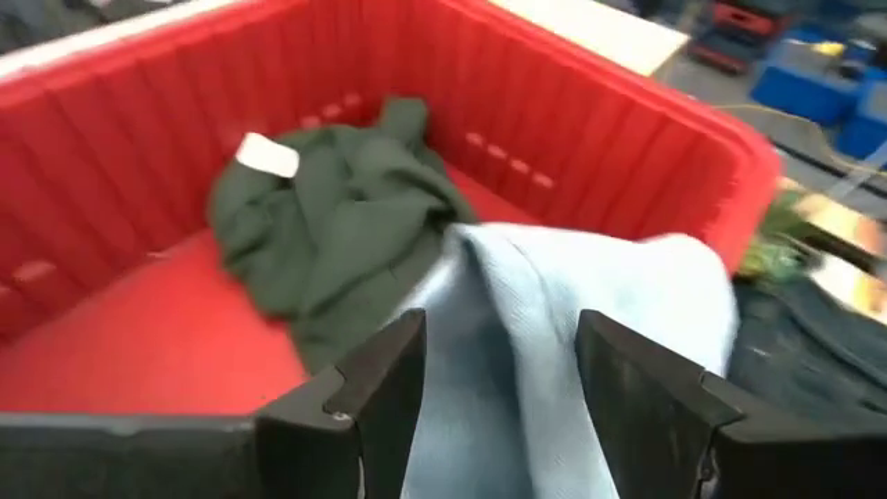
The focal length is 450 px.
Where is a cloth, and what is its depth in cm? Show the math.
Position in the image: (330, 234)
Endpoints: (243, 283), (445, 176)
Apparent span = √((445 - 243)² + (283 - 176)²) = 229 px
Real span ≈ 20.9 cm
Distance = focal length × real span / apparent span = 450 × 20.9 / 229 = 41.1 cm
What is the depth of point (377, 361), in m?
0.076
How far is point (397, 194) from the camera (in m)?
0.410
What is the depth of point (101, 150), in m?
0.344
